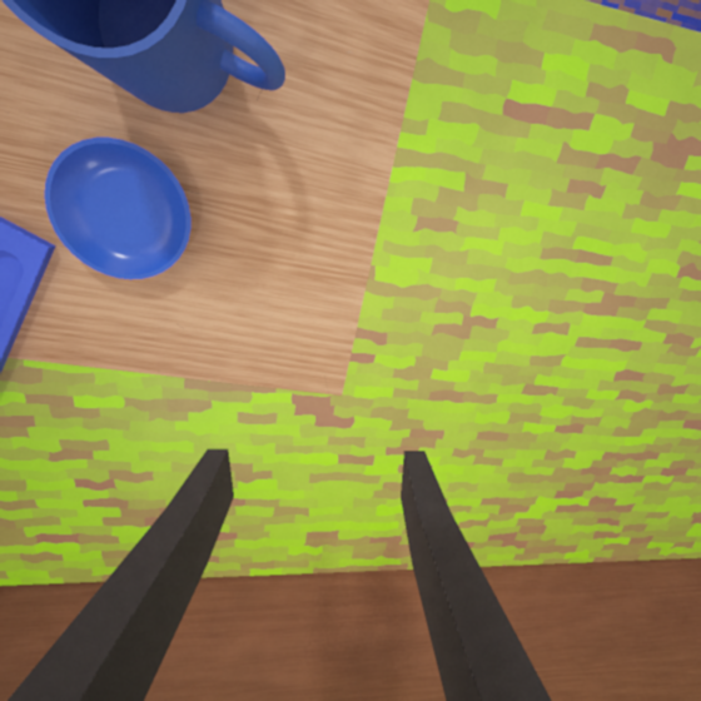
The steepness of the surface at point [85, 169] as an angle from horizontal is 36°.
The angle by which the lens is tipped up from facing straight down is 24°.
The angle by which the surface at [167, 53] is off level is 90°.
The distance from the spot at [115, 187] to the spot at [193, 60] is 0.108m.
